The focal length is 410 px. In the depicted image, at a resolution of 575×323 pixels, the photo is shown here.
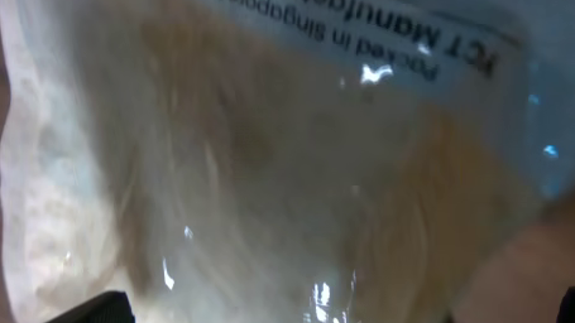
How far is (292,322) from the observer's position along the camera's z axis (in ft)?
0.44

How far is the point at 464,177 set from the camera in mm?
112

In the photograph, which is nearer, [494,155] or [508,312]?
[494,155]

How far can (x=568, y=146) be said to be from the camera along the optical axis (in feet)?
0.34

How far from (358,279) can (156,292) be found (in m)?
0.06

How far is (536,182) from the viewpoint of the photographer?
0.360ft

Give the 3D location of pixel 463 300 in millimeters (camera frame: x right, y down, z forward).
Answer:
(58, 46, 130)

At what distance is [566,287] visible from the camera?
0.402 ft

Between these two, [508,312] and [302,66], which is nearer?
[302,66]

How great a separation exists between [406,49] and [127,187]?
0.276 ft

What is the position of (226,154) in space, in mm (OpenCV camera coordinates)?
(-16, -2, 112)

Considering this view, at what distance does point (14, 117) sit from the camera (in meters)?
0.12

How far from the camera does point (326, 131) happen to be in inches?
4.25

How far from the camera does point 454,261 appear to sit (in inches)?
4.87

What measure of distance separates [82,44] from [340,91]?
66 millimetres

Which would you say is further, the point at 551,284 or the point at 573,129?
the point at 551,284

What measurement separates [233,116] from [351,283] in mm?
63

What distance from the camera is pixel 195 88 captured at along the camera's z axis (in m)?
0.11

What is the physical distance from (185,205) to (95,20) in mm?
53

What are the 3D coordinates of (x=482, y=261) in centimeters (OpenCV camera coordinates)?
(6.1, 3.1, 12.3)
